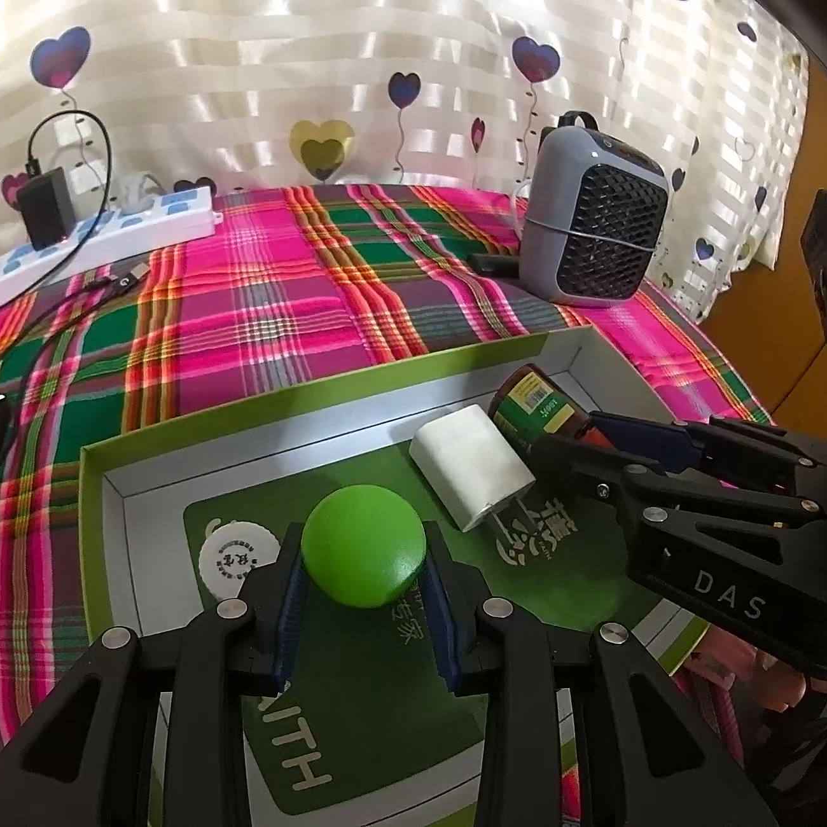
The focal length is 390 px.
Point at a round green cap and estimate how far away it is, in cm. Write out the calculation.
Position in the image: (362, 541)
Edges: (320, 501), (406, 588)
Size in the image = √((406 - 320)² + (588 - 501)²) = 122 px
True size ≈ 3.2 cm
Distance from the camera = focal length · true size / size in the image = 390 · 3.2 / 122 = 10.2 cm
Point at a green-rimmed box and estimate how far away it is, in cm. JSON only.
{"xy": [366, 739], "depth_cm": 9.3}
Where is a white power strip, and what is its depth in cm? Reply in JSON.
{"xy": [178, 216], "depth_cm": 25.4}
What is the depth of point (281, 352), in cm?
19.3
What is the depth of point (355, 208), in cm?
32.6
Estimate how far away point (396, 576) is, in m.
0.09
